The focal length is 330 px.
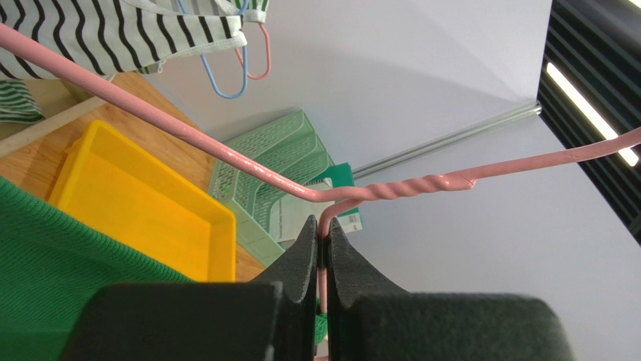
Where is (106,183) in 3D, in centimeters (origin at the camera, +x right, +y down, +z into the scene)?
(-37.6, 0.0, 55.4)

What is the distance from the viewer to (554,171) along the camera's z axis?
94.8 cm

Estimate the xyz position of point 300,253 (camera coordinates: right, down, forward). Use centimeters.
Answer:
(-0.8, 2.2, 10.1)

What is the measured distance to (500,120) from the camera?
1.070 metres

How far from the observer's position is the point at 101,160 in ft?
1.840

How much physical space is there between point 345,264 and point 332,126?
91.2 cm

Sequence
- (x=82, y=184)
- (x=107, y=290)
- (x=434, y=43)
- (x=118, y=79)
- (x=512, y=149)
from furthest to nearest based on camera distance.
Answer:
(x=512, y=149) > (x=434, y=43) > (x=118, y=79) > (x=82, y=184) > (x=107, y=290)

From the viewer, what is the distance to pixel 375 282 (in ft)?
0.261

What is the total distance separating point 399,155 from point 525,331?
115.0 cm

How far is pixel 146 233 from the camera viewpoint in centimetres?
59.9

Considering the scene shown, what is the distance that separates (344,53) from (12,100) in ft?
2.052

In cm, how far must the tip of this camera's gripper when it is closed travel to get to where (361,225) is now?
74.2

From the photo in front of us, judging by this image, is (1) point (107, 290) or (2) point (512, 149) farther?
(2) point (512, 149)

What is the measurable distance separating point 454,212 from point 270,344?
41.33 inches

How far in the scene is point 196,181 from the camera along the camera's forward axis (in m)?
0.798

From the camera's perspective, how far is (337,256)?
0.098m

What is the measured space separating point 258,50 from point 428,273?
2.458 ft

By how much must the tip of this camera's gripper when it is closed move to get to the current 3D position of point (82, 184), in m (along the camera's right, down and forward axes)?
(-0.386, -0.017, 0.363)

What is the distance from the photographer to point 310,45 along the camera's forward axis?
2.495 feet

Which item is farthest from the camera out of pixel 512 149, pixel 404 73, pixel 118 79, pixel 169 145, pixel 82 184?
pixel 512 149

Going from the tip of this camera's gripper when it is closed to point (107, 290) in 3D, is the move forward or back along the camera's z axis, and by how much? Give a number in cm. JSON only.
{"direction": "back", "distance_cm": 11.6}

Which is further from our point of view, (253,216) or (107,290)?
(253,216)

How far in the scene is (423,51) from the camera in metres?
0.827

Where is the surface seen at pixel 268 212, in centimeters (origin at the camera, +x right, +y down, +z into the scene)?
(-16.3, 8.2, 93.2)

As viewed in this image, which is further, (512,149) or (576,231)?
(512,149)

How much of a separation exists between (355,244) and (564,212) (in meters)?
0.598

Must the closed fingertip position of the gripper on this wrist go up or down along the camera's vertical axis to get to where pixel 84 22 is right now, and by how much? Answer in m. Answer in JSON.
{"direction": "up", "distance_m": 0.159}
